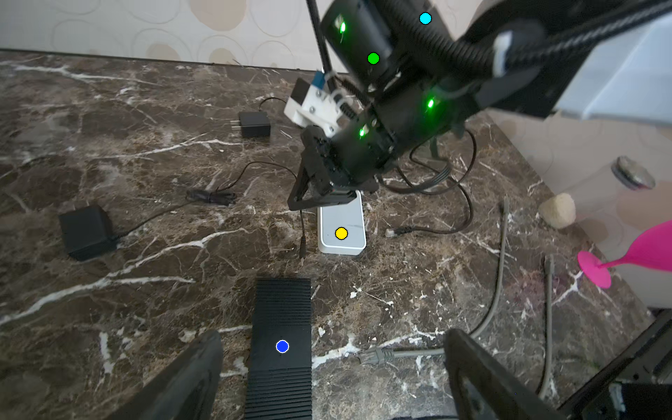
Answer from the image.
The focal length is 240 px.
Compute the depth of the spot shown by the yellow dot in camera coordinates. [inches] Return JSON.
{"answer_in": 13.6}
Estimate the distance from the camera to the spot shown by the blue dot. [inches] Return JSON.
{"answer_in": 10.1}
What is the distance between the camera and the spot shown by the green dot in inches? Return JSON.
{"answer_in": 7.0}
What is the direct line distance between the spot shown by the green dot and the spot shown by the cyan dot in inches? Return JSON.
{"answer_in": 1.6}
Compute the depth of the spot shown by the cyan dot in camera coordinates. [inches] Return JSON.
{"answer_in": 6.4}
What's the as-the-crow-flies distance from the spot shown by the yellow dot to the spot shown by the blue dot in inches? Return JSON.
{"answer_in": 6.1}
